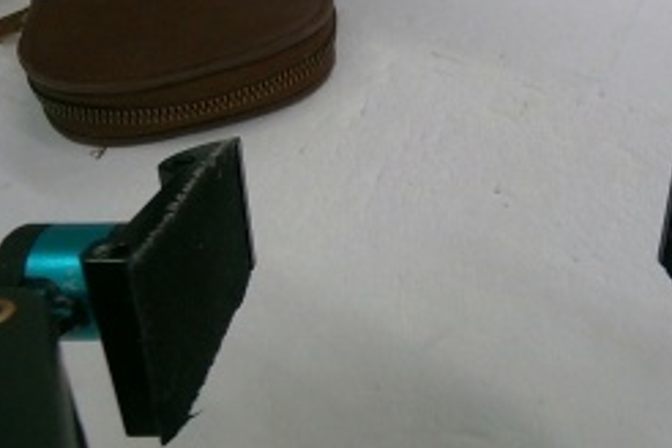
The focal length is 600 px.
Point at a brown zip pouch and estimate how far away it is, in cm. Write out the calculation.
Position in the image: (178, 39)
Edge pixels: (29, 74), (333, 10)
Apparent span = √((333 - 29)² + (74 - 10)²) = 311 px
Actual span ≈ 9.8 cm
Distance from the camera = focal length · actual span / apparent span = 600 · 9.8 / 311 = 18.9 cm
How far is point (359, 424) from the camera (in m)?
0.136
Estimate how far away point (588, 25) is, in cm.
24.7
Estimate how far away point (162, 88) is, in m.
0.183
